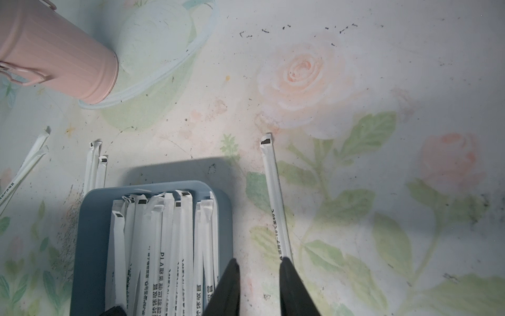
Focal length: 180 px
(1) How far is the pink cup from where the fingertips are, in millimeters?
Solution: 332
